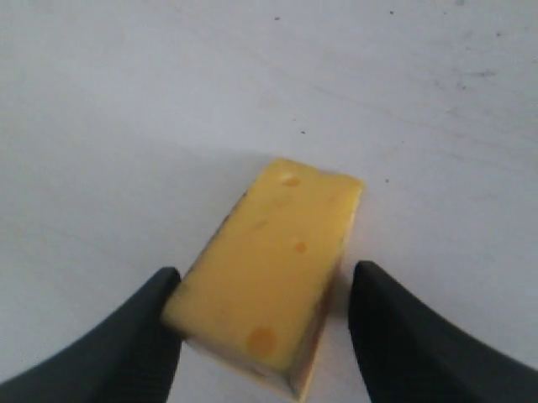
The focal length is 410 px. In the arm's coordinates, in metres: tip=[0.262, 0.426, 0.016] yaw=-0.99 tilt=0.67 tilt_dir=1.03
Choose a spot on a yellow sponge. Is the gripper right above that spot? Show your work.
Yellow sponge: pixel (270, 269)
Spot straight below the gripper: (265, 294)
Error right in the picture ≈ 0.007 m
Error up in the picture ≈ 0.006 m
Picture right, in the arm's axes = (cos(yaw), sin(yaw)) = (cos(-0.99), sin(-0.99)) = (0.549, -0.836)
Picture up, in the arm's axes = (-sin(yaw), cos(yaw)) = (0.836, 0.549)
Move = error right × picture right + error up × picture up = 0.007 × (0.549, -0.836) + 0.006 × (0.836, 0.549) = (0.009, -0.003) m
Target = tip + move = (0.262, 0.426) + (0.009, -0.003) = (0.271, 0.423) m
Distance to move = √(0.009² + (-0.003)²) = 0.009 m
Lined up (within 0.02 m)? 0.009 < 0.02, so yes
